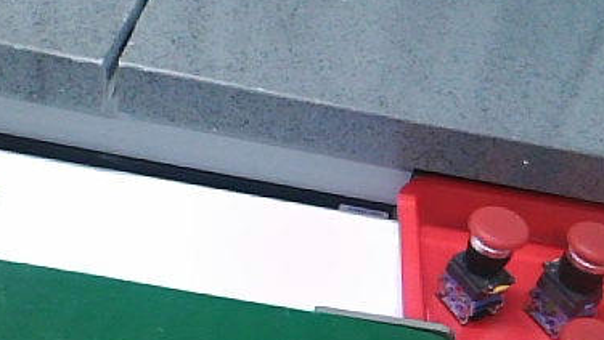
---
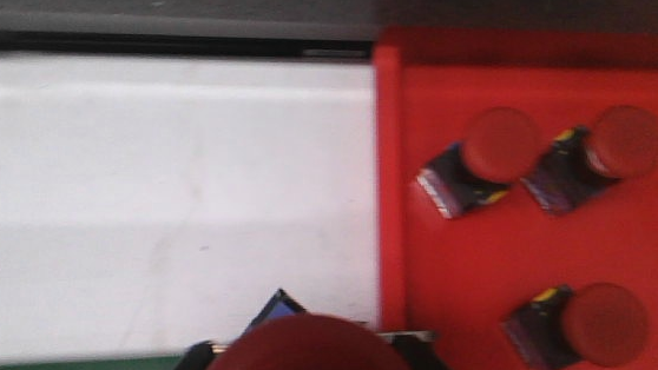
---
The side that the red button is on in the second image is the right.
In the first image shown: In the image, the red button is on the right.
